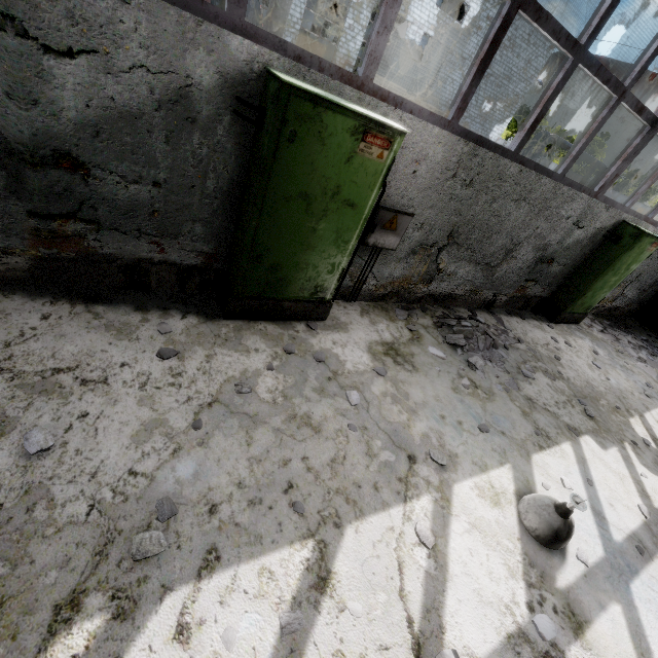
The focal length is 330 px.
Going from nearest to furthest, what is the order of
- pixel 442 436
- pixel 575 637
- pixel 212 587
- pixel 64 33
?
pixel 212 587
pixel 64 33
pixel 575 637
pixel 442 436

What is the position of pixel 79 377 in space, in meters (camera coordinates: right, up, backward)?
(-2.12, -0.42, -2.80)

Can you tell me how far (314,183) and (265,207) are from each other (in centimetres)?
53

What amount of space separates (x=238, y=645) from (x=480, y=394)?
4.00m

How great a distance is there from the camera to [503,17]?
333cm

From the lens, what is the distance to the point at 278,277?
386 cm

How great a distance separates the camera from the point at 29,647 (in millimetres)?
1671

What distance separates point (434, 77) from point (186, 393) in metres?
33.2

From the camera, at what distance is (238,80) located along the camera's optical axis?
2826mm

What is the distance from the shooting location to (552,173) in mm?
5160

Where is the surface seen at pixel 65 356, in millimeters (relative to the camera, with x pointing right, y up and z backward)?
(-2322, -240, -2896)

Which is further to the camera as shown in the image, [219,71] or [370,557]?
[219,71]

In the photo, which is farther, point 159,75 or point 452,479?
point 452,479

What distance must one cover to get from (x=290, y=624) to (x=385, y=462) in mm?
1542

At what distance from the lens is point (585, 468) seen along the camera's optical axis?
14.2 ft

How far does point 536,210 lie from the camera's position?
5570 millimetres

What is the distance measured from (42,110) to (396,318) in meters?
4.68

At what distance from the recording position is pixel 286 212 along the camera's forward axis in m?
3.33

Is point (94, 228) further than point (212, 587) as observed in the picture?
Yes

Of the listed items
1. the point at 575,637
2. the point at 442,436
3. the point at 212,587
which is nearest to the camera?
the point at 212,587

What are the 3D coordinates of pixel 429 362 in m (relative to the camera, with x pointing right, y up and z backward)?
(1.48, -0.49, -4.86)

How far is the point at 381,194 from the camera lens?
149 inches

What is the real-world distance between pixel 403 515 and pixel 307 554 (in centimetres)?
96
